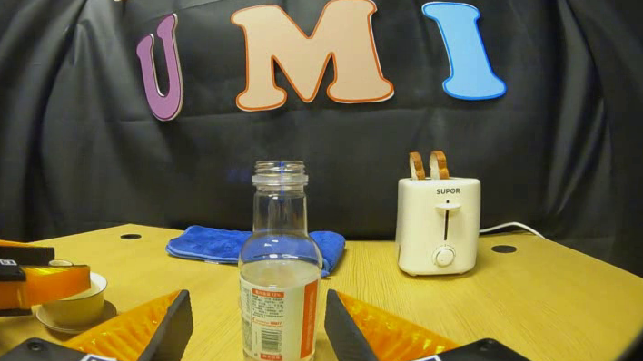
closer to camera: the point at (234, 297) or the point at (193, 54)? Answer in a sentence.
Comparing how far the point at (234, 297) and the point at (193, 54) are from the camera, the nearer is the point at (234, 297).
What is the distance between the camera and the point at (38, 116)? Roughly is fine. Answer in a sentence.
In this image, the depth of the point at (38, 116) is roughly 24 in.
Which is closer to where the photo was taken from, the point at (36, 210) or the point at (83, 213)? Answer in a sentence.
Comparing the point at (36, 210) and the point at (83, 213), the smaller distance from the camera belongs to the point at (36, 210).
From this vantage point, how far off is the point at (482, 202)? Roughly is fine. Answer in a sentence.
As far as I can tell, the point at (482, 202) is 23 in from the camera.
Range to the point at (98, 25)? Roughly is fine. Answer in a sentence.
Looking through the camera, the point at (98, 25) is about 29 in away.
Estimate, in the real 3D scene, the distance from the point at (193, 54) to the point at (98, 25). Roughly is fine. Answer in a sentence.
Going straight from the point at (193, 54) to the point at (98, 25) covers 23 in.
